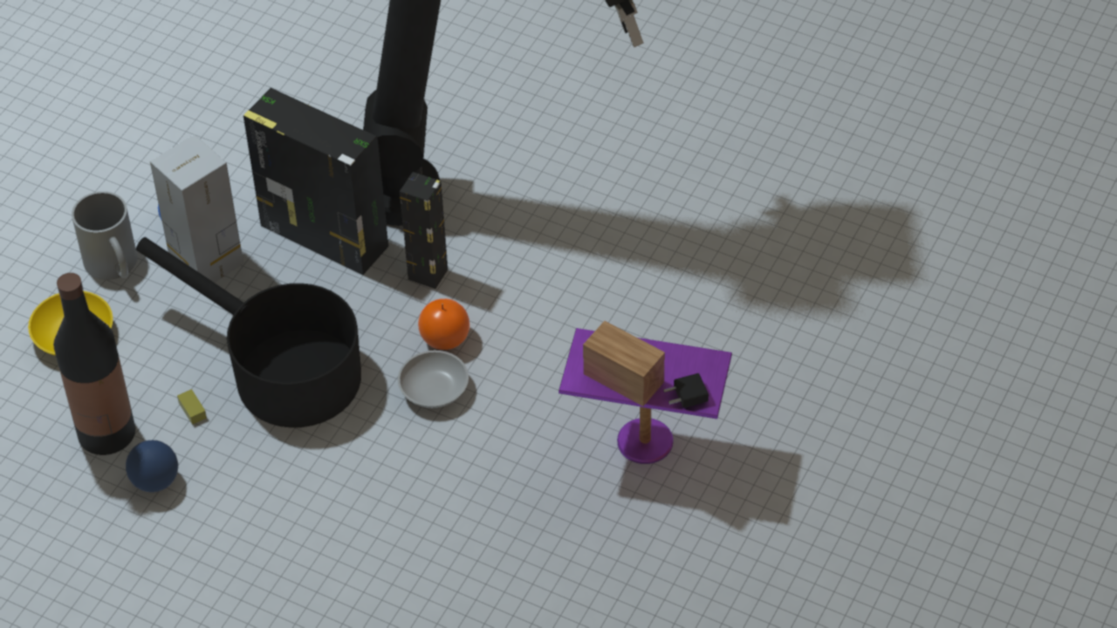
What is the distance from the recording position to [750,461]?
3.361 m

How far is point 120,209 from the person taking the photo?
11.694ft

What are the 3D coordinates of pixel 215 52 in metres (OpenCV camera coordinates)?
(-0.506, -0.385, 3.860)

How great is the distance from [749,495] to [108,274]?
3.065 feet

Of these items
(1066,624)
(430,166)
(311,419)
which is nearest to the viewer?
(1066,624)

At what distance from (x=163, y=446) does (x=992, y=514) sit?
1.051 metres

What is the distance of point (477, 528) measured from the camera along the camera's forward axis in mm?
3303

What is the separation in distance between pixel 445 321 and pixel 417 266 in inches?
4.93

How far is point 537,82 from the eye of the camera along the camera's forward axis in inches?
149.90

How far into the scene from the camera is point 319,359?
3478 mm

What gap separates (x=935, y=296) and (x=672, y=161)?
430 millimetres

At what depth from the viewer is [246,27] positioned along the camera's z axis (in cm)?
389.3

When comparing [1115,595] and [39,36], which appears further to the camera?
[39,36]

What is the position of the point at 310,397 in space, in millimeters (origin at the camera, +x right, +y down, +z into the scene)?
(-319, 107, 3365)

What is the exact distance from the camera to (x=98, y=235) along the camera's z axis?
3511mm

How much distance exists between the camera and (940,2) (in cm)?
389.8

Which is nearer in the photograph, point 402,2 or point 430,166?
point 402,2
